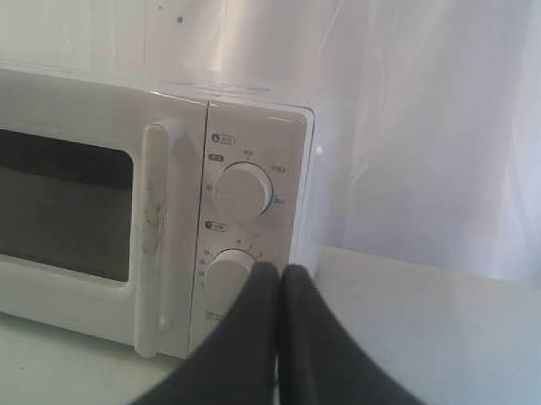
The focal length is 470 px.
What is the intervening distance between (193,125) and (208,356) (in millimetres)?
282

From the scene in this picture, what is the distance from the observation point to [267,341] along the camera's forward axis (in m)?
0.083

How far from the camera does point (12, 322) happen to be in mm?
470

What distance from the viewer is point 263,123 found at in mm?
331

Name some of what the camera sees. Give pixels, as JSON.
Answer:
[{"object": "handle", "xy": [153, 241]}]

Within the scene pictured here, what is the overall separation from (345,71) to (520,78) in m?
0.222

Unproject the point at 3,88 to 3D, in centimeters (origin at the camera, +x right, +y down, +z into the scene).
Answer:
(-20.8, -8.9, 37.2)

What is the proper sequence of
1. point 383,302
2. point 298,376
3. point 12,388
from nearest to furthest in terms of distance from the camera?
1. point 298,376
2. point 12,388
3. point 383,302

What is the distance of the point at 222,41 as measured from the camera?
67.3 cm

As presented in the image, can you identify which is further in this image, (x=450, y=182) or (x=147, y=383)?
(x=450, y=182)

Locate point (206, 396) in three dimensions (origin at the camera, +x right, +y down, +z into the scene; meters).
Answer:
(-0.008, 0.026, 0.065)

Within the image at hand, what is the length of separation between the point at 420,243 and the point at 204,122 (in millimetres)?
461

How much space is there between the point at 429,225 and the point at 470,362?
260 millimetres

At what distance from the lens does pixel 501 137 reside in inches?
24.50

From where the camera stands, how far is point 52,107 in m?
0.368

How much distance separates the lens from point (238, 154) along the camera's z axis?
1.121 ft

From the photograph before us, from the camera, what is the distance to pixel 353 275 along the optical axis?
2.010 ft

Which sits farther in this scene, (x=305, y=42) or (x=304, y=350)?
(x=305, y=42)
